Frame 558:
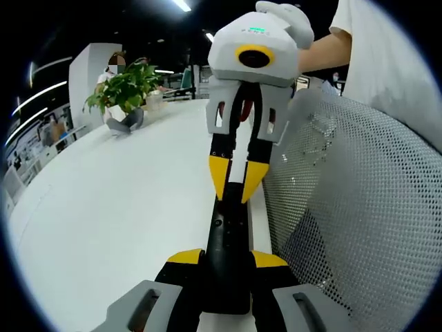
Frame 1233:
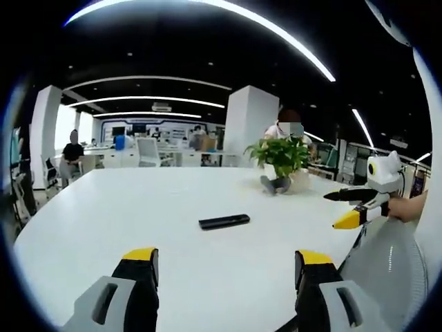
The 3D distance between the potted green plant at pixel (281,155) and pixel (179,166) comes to 2.35m.
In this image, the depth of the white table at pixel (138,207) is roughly 0.42m.
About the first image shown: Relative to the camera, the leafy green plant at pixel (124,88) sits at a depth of 0.39m.
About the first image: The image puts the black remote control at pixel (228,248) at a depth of 0.12m.
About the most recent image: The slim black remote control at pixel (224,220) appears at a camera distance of 0.40m.
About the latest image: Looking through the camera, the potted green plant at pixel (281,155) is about 0.73m away.
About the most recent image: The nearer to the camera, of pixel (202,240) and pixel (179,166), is pixel (202,240).
